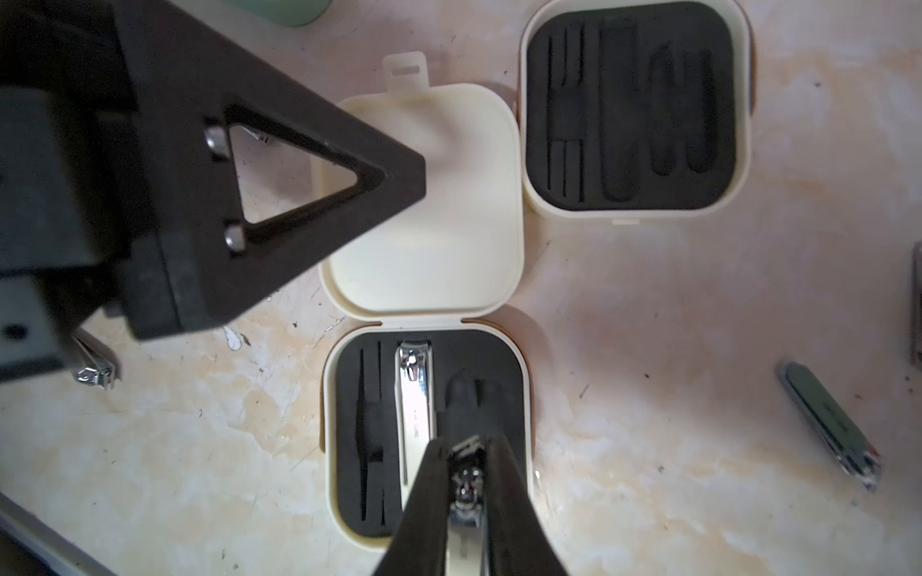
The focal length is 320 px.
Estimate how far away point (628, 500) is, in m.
0.168
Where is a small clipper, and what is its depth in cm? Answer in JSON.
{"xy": [414, 353], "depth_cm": 16.8}
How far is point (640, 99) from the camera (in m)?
0.169
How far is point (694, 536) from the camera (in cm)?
16.4
